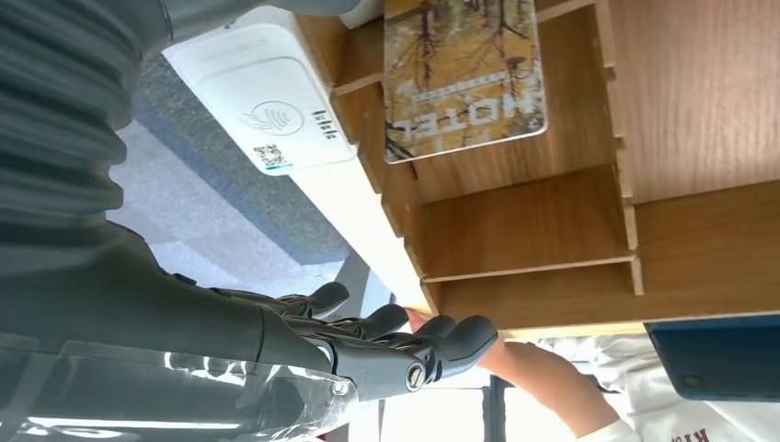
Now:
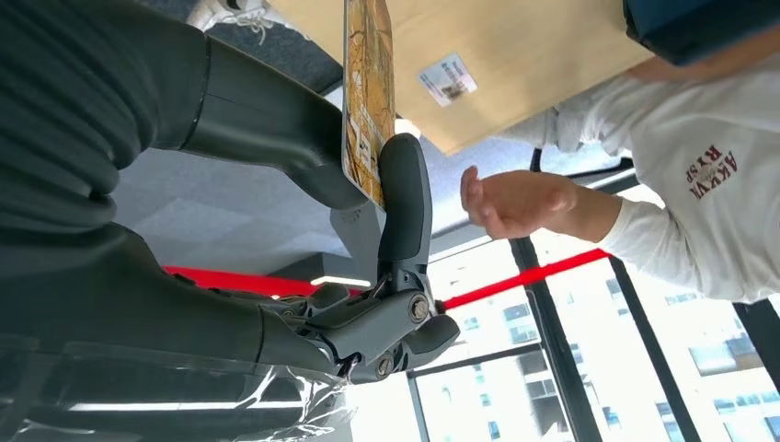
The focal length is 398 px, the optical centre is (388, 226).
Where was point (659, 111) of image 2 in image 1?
[657, 369]
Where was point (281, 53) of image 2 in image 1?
hidden
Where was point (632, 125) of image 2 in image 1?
[629, 371]
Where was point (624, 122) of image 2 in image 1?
[621, 362]
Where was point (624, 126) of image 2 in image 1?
[621, 366]
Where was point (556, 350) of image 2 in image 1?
out of view
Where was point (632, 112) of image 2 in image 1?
[631, 356]
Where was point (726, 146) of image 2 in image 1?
[716, 437]
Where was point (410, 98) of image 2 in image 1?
[416, 289]
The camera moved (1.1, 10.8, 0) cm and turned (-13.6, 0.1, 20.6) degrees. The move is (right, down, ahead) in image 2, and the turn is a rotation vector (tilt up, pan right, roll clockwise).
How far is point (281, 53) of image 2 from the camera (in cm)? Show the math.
Same point in image 1: hidden, so can't triangulate
Estimated depth ~ 125.6 cm
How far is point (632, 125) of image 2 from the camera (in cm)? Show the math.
Same point in image 1: (629, 371)
Lens distortion: small
With the camera's turn undone = (629, 371) rotated by (13.6, -0.1, -20.6) degrees = (639, 184)
Parallax in y = 184 - 125 = 59 px
Pixels from centre = 184 - 226 = -42 px
Depth = (focal length * move down - pixels from centre * move ahead) / parallax = (398 * 10.8 - (-42) * 0) / 59 = (4298.4 - 0) / 59 = 4298.4 / 59 = 72.9 cm
